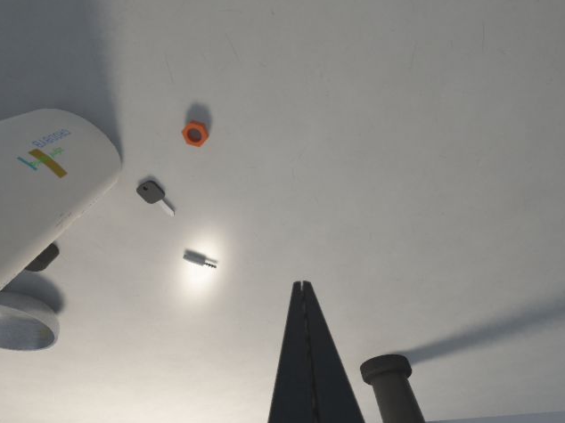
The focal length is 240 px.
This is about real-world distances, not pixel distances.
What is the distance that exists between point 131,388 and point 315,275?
453 millimetres

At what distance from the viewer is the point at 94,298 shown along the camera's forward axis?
0.290 meters

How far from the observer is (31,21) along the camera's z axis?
0.454ft

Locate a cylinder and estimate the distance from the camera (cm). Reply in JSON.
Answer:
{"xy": [44, 259], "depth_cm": 22.4}

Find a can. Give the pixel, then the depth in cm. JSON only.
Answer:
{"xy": [46, 181], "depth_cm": 12.5}

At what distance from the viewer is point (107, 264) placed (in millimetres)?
258

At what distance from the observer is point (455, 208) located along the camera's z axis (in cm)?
23.6

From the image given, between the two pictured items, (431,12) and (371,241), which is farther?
(371,241)

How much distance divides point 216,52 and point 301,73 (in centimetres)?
5.6

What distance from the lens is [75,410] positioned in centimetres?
50.7

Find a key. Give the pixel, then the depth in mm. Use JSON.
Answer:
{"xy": [154, 195], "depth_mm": 206}

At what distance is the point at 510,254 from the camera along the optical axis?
28.0 cm

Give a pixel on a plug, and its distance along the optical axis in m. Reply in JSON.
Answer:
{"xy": [198, 261], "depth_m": 0.253}

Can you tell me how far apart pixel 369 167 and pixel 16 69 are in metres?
0.257

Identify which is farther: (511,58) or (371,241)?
(371,241)

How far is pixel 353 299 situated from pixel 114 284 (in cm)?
29.7

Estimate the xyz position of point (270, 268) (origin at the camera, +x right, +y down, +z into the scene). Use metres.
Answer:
(-0.014, 0.066, 0.274)

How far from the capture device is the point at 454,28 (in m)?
0.150

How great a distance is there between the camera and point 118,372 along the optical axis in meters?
0.411

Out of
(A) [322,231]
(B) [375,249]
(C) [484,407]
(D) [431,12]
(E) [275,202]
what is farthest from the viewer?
(C) [484,407]

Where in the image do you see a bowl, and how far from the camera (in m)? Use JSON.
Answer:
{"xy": [24, 326], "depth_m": 0.302}

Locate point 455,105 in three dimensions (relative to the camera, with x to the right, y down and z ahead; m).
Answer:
(0.131, -0.080, 0.178)

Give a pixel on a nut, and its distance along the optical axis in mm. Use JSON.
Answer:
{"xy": [191, 138], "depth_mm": 178}
